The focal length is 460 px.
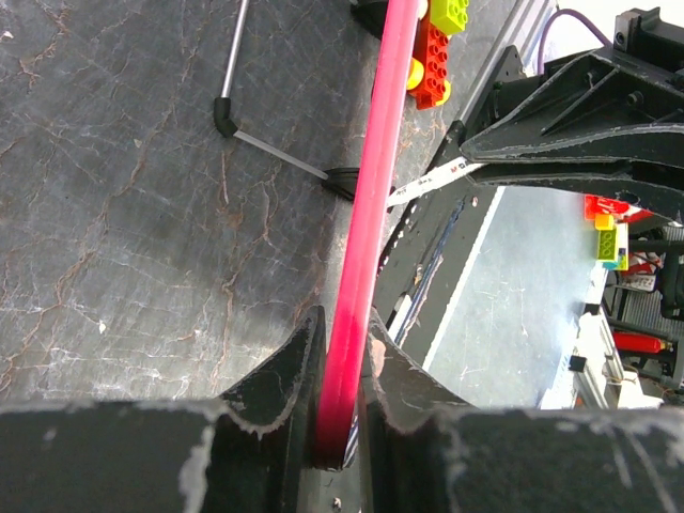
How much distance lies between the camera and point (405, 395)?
0.081 metres

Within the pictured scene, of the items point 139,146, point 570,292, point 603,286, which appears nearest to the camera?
point 139,146

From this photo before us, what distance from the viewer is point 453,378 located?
51.9 cm

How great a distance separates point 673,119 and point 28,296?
12.21 inches

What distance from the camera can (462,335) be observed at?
530 mm

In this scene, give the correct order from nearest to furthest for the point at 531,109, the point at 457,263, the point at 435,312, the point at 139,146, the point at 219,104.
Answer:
1. the point at 531,109
2. the point at 139,146
3. the point at 219,104
4. the point at 435,312
5. the point at 457,263

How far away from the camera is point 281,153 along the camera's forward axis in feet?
1.121

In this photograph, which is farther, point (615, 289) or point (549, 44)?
point (615, 289)

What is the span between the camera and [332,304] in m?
0.383

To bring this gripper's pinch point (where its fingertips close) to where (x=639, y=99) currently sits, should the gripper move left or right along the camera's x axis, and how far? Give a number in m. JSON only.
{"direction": "right", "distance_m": 0.139}

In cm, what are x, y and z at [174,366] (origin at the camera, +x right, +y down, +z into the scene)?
(-10.4, 6.8, 28.6)

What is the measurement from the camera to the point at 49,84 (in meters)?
0.234

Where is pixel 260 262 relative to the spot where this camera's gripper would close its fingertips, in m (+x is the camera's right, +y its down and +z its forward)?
(-0.057, -0.015, 0.181)

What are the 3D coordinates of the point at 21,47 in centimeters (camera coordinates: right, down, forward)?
(-15.7, -10.3, 22.6)

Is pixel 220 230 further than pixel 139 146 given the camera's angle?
Yes

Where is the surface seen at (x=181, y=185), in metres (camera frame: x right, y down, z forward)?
(-0.100, -0.044, 0.287)

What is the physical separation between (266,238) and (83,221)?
121 mm

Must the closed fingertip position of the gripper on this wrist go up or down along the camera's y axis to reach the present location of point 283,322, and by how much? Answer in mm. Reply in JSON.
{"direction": "down", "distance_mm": 30}

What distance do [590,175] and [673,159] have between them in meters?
0.035

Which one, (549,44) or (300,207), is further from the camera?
(549,44)

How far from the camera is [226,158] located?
0.309 meters

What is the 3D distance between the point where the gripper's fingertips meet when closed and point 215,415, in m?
0.114

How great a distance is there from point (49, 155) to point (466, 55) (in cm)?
45.4

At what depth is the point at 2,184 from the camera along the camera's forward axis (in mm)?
221

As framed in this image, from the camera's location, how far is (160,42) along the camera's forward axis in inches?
10.84

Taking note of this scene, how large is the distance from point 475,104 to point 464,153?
33.8 centimetres

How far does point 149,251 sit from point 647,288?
442.5 cm
